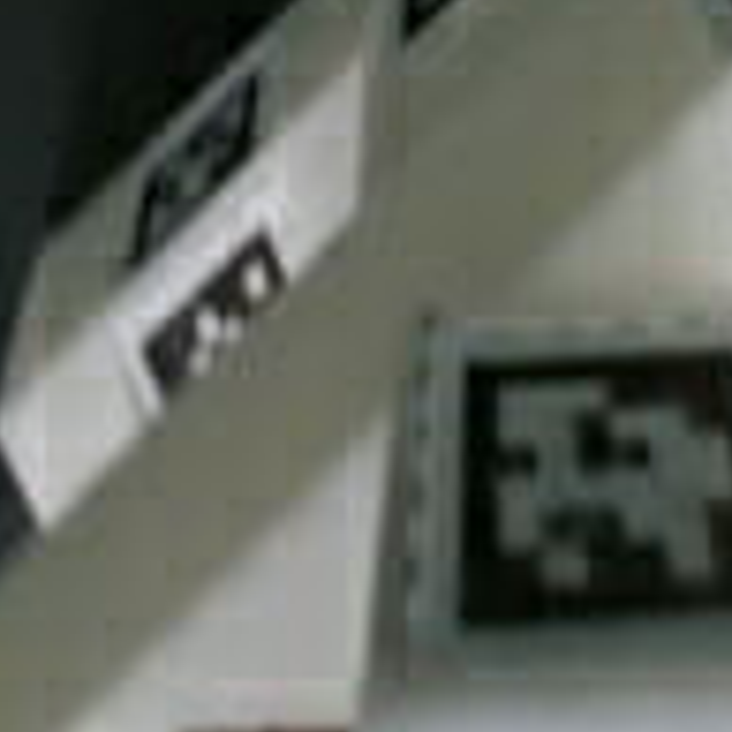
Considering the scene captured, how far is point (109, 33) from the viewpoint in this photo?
0.190 m

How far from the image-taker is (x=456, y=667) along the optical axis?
6.3 cm

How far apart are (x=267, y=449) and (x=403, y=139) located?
33mm

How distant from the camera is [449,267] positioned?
4.06 inches

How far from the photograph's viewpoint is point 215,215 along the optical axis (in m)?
0.166

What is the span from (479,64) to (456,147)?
18 mm

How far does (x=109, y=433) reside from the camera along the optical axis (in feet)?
0.565

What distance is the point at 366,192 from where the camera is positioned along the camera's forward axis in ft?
0.425

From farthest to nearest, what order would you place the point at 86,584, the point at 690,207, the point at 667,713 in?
the point at 86,584
the point at 690,207
the point at 667,713

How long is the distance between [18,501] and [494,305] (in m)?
0.134

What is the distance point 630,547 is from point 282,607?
39 mm

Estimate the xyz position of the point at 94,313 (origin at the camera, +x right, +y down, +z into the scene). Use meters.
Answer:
(-0.037, -0.004, 0.173)

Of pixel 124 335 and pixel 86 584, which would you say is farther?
pixel 124 335

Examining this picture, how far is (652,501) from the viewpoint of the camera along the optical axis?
70 millimetres

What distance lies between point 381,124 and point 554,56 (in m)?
0.030

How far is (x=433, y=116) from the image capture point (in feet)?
0.423

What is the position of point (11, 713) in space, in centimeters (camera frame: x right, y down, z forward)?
(-3.0, 1.7, 11.2)

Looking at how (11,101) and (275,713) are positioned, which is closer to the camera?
(275,713)

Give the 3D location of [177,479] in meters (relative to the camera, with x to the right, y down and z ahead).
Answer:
(-0.017, 0.006, 0.114)

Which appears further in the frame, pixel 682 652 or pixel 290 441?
pixel 290 441

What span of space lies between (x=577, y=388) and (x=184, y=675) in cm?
3.9

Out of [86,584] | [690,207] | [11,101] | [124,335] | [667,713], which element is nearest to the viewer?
[667,713]

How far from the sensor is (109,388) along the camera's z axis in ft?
0.561
